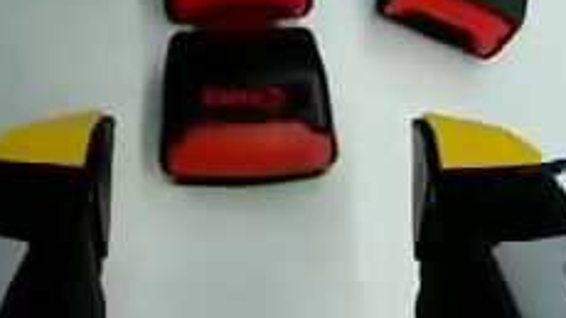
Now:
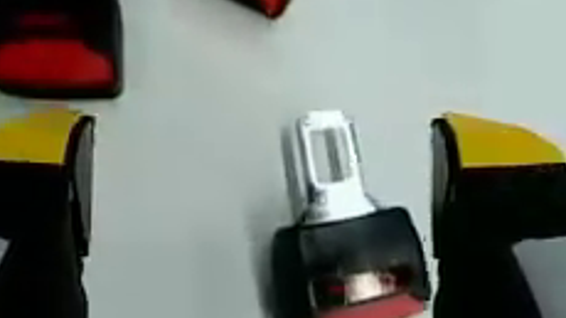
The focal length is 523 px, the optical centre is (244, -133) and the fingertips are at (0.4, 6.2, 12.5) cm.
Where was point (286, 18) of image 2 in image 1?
[500, 58]
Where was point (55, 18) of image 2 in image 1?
[258, 91]
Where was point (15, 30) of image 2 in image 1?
[205, 109]
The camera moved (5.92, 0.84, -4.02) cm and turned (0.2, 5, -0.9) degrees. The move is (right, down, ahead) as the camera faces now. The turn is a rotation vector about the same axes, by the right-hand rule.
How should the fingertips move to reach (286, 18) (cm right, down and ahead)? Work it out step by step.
Same point in image 1: (500, 58)
Lens distortion: too large to triangulate
Depth by eye ≈ 22.1 cm
Right of the camera ≈ 1.8 cm
Down from the camera ≈ 6.6 cm
From the fingertips = (right, down, depth) - fingertips = (1.8, 6.6, 22.1) - (0.4, 6.2, 12.5) = (1.4, 0.4, 9.6) cm
Between the fingers? no
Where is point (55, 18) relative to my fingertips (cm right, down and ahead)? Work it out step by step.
Same point in image 1: (258, 91)
Lens distortion: too large to triangulate
Depth by eye ≈ 17.5 cm
Right of the camera ≈ -6.8 cm
Down from the camera ≈ 5.4 cm
From the fingertips = (right, down, depth) - fingertips = (-6.8, 5.4, 17.5) - (0.4, 6.2, 12.5) = (-7.2, -0.8, 5.0) cm
Between the fingers? no
